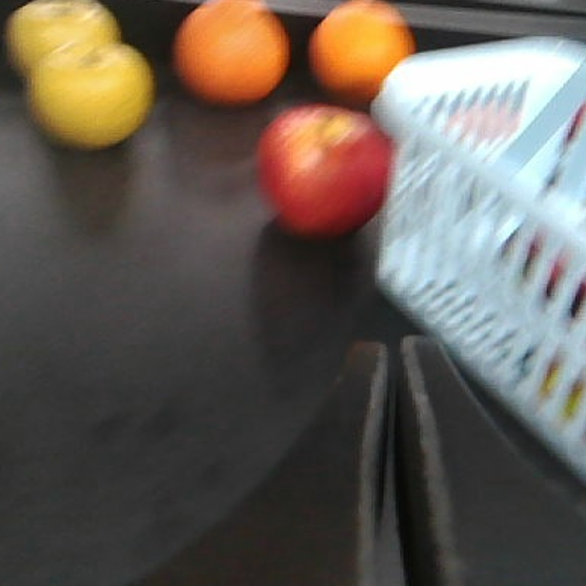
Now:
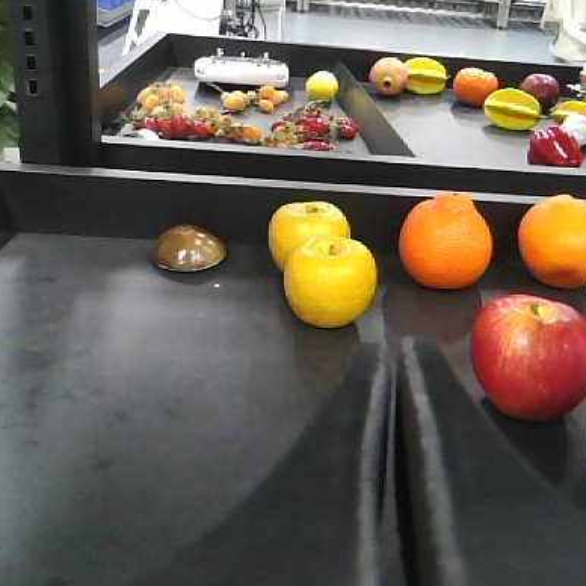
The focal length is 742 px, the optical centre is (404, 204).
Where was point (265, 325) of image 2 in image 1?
[13, 147]
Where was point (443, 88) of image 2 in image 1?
out of view
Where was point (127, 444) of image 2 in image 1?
out of view
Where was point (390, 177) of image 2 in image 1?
out of view
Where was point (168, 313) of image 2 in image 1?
out of view
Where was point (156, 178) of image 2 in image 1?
out of view
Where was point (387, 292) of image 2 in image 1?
[170, 104]
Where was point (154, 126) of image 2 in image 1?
out of view
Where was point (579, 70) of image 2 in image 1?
out of view
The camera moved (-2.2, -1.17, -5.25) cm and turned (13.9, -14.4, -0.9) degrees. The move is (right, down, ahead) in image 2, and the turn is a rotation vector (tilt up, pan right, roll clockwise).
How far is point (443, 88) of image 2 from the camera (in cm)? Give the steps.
Same point in image 1: out of view, so can't triangulate
Depth by eye: about 157.0 cm
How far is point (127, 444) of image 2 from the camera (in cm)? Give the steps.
Same point in image 1: out of view, so can't triangulate
Depth by eye: about 50.6 cm
